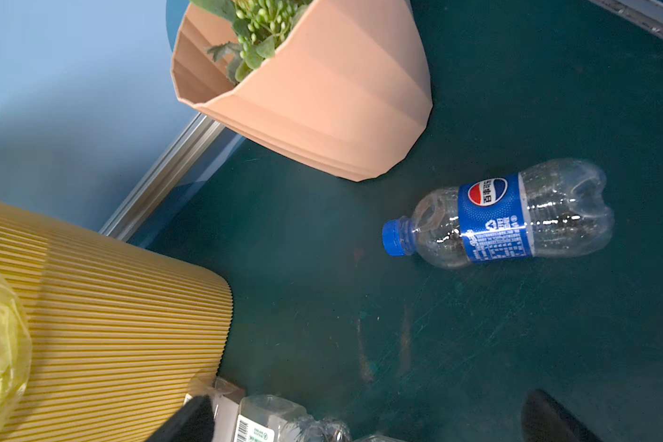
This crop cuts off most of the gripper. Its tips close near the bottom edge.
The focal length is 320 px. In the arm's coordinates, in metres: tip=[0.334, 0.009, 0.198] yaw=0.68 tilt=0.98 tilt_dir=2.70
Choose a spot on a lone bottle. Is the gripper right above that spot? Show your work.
Lone bottle: at (499, 214)
Going straight down, the gripper lands at: (486, 380)
Offset right in the image ≈ 0.035 m
Offset up in the image ≈ 0.098 m
Image right, in the arm's axes = (cos(yaw), sin(yaw)) = (cos(0.68), sin(0.68)) = (0.778, 0.629)
Image up, in the arm's axes = (-sin(yaw), cos(yaw)) = (-0.629, 0.778)
Move = offset right × image right + offset up × image up = 0.035 × (0.778, 0.629) + 0.098 × (-0.629, 0.778) = (-0.034, 0.098) m
Goal = tip + move = (0.334, 0.009) + (-0.034, 0.098) = (0.300, 0.107) m
Distance to move = √((-0.034)² + 0.098²) = 0.104 m
Lined up (within 0.02 m)? 0.104 ≥ 0.02, so no
